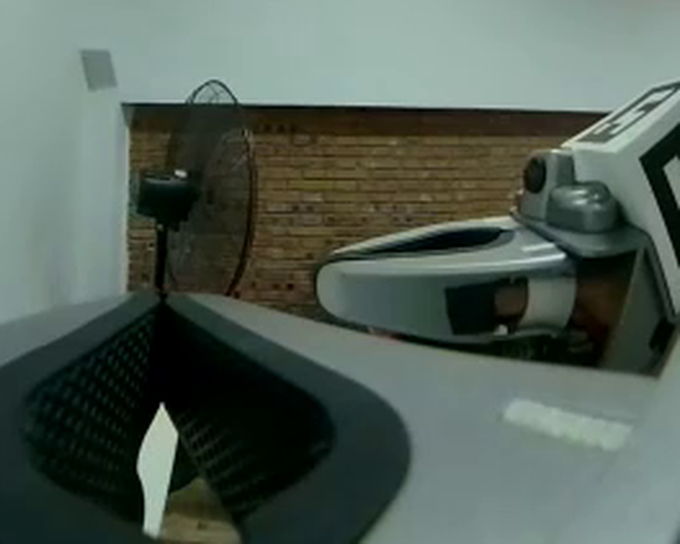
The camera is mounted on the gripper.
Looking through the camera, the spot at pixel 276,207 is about 2.0 meters away.
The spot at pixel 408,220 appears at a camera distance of 2.2 meters.
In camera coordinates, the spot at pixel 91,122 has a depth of 1.4 meters.
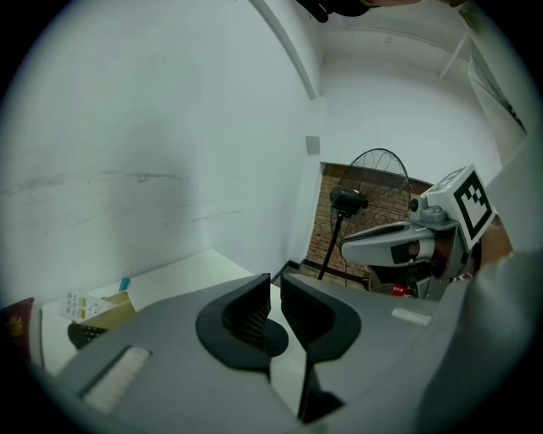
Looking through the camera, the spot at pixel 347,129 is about 1.1 meters away.
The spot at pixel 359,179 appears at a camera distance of 1.3 meters.
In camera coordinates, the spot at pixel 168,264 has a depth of 0.3 meters.
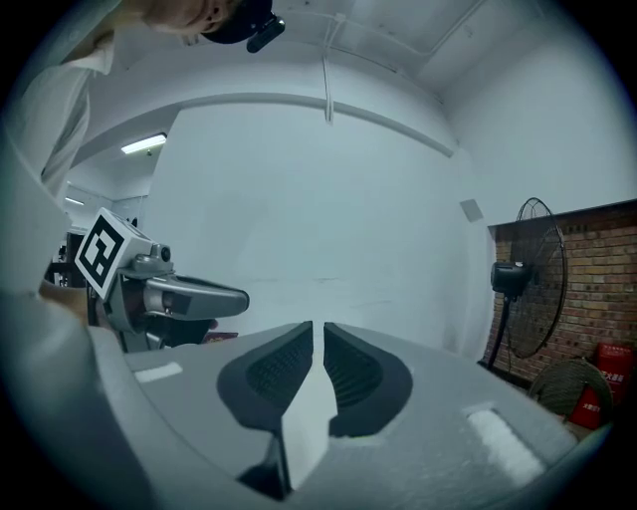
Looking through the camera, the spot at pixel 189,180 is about 0.6 meters away.
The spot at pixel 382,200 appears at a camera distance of 0.8 meters.
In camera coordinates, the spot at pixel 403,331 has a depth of 0.8 meters.
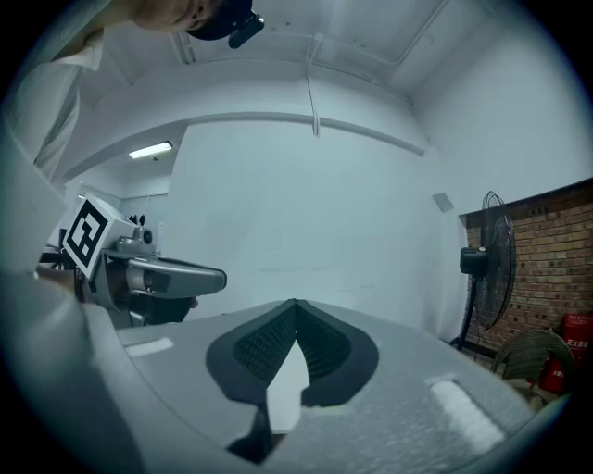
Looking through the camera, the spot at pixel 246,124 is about 0.8 meters away.
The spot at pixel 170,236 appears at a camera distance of 0.7 meters.
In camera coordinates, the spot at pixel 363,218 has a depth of 0.9 meters.
